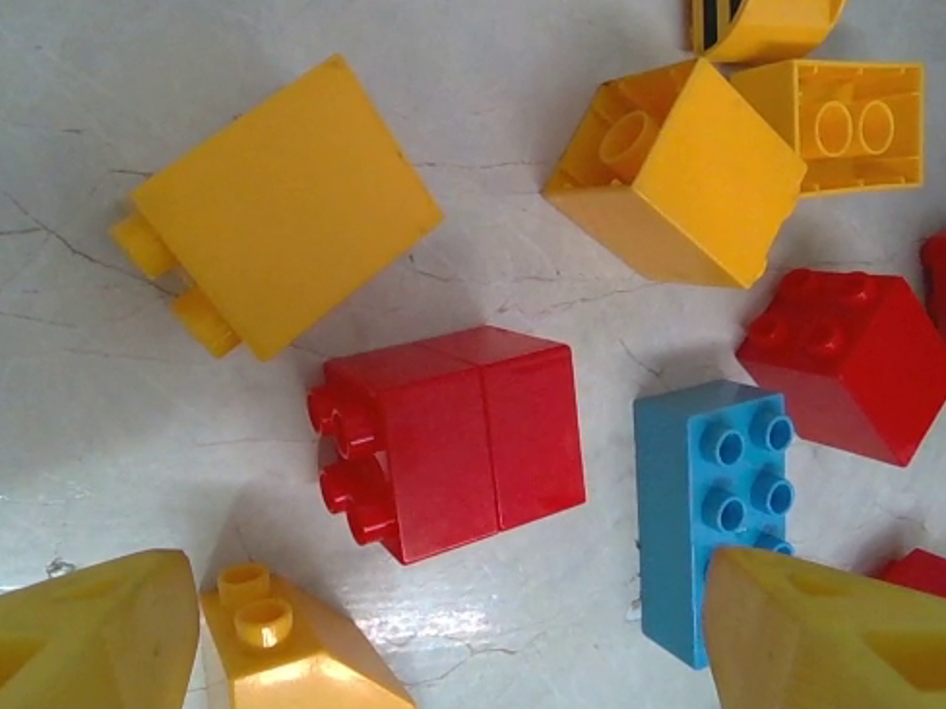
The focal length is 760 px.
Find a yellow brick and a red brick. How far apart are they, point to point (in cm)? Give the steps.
Yellow brick: pixel (299, 688), depth: about 12.2 cm
Red brick: pixel (454, 438), depth: about 13.2 cm
Difference in the image plane: about 4.7 cm
Depth difference = 13.2 - 12.2 = 1.0 cm
Straight-line distance = sqrt(difference in the image plane^2 + depth difference^2) = sqrt(4.7^2 + 1.0^2) = 4.8 cm
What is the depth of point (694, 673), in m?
0.210
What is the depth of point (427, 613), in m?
0.169
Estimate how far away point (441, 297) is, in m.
0.163
